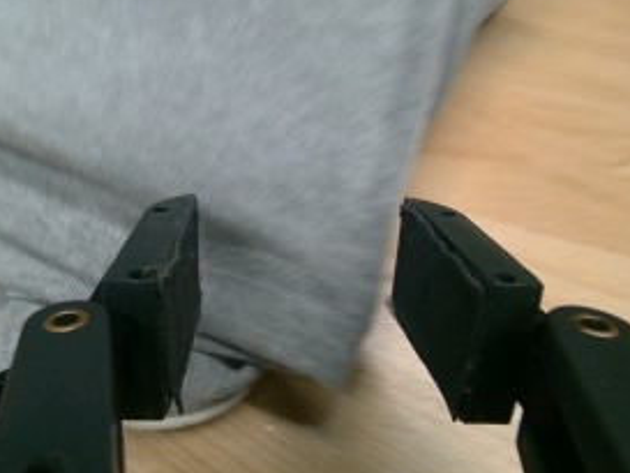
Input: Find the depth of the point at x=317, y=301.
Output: 11.3 cm, roughly.
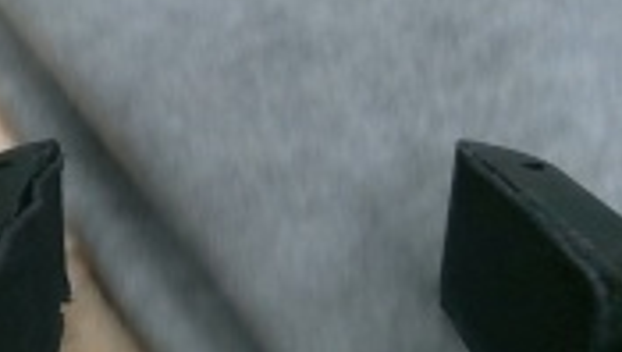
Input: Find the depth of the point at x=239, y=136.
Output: 10.1 cm, roughly.
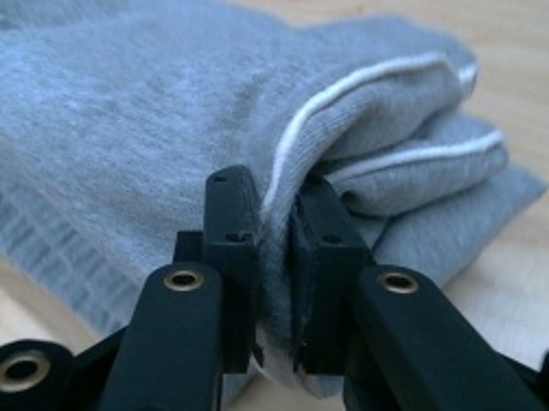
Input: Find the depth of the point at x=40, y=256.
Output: 17.7 cm, roughly.
